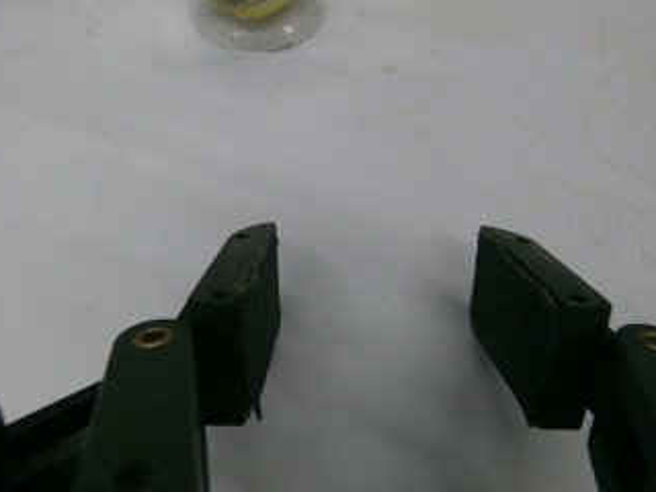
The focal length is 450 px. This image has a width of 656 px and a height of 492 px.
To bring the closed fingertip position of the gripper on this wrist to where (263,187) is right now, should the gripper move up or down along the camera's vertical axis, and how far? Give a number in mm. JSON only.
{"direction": "up", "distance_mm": 23}

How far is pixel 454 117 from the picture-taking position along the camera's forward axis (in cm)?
14.4

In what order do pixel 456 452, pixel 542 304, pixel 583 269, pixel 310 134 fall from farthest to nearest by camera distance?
pixel 310 134 → pixel 583 269 → pixel 456 452 → pixel 542 304

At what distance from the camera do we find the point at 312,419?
9.7 centimetres

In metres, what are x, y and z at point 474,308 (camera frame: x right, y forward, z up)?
(0.035, 0.106, -0.015)

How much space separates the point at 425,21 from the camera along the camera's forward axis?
169 mm

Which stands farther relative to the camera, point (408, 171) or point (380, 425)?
point (408, 171)

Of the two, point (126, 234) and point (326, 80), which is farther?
point (326, 80)

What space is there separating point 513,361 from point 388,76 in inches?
4.32

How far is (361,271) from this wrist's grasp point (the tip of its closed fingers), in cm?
0.5

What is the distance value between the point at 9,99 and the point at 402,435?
0.158 m

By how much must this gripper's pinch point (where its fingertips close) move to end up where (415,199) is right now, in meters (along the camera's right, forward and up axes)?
(0.013, 0.015, 0.020)

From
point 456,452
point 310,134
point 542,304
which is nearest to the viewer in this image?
point 542,304

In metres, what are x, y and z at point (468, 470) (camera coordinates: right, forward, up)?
(0.029, 0.092, -0.047)

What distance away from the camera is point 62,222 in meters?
0.123

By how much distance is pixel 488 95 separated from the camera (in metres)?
0.149

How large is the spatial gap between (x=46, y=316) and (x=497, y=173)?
0.127 meters

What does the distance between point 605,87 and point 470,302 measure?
0.332 feet

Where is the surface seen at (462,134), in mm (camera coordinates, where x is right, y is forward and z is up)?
(43, 140, 35)

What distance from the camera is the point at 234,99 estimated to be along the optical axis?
0.147 meters

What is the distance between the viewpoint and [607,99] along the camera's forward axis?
14.8 centimetres

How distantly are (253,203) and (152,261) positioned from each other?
3.1 centimetres

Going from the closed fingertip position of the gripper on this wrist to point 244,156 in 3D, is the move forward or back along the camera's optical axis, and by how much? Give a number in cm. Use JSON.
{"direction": "forward", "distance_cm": 2.3}

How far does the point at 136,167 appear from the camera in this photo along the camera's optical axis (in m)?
0.133

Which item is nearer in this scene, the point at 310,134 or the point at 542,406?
the point at 542,406

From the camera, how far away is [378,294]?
112 mm
